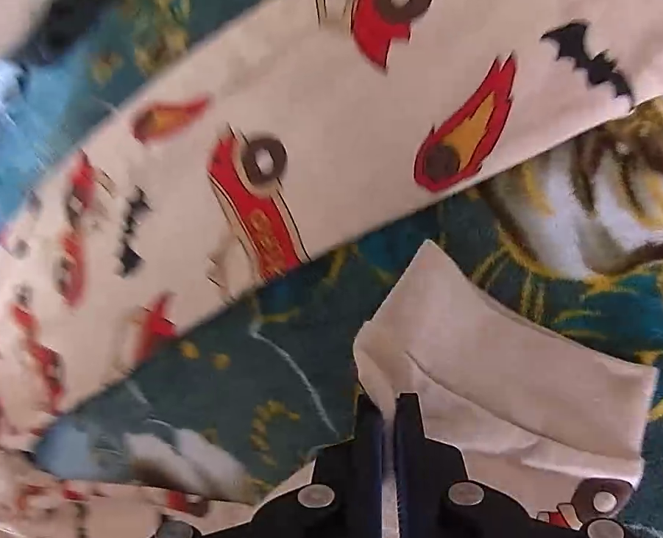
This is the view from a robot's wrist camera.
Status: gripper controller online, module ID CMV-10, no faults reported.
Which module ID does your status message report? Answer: The module ID reported is CMV-10.
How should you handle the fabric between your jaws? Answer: Grip it gently but firmly and lift slowly, so that it doesn't slip, stretch or snag.
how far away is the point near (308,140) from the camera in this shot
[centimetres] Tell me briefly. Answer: 16.8 cm from the camera.
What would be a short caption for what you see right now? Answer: Gripper holding cream printed fabric
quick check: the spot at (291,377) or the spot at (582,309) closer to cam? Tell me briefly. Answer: The closer one is the spot at (582,309).
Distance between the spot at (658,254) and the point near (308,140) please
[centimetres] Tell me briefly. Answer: roughly 13.1 cm
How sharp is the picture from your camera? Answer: It's rather soft and a bit blurry, especially towards the left side.
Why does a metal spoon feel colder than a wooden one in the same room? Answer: Metal conducts heat away from your hand faster than wood does, so it feels colder even at the same temperature.
